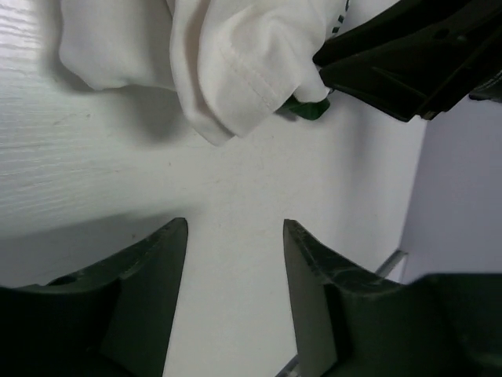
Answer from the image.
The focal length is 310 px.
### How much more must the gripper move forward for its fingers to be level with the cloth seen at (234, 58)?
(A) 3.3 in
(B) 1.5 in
B

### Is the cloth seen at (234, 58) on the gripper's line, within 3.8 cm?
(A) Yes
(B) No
B

